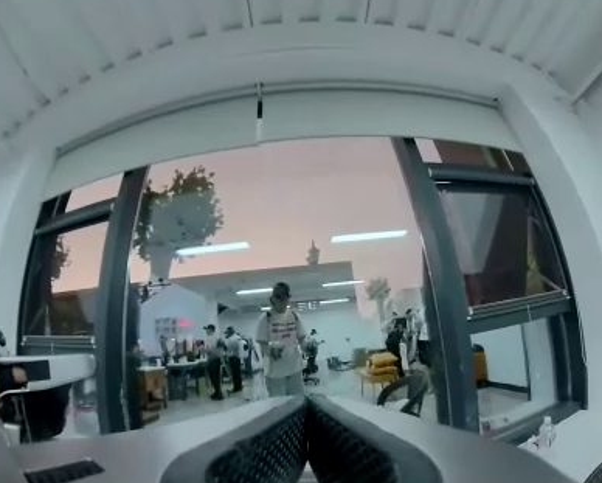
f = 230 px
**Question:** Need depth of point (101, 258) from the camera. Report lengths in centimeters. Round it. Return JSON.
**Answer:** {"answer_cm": 110}

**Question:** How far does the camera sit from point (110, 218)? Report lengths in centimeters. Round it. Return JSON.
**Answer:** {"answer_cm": 119}

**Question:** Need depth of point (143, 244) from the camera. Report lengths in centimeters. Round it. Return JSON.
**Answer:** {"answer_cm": 128}

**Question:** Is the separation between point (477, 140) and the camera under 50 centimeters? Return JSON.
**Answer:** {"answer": false}

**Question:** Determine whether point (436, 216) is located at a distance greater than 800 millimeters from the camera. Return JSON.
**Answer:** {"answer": true}

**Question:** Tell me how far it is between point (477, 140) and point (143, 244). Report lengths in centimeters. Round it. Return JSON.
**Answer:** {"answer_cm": 217}

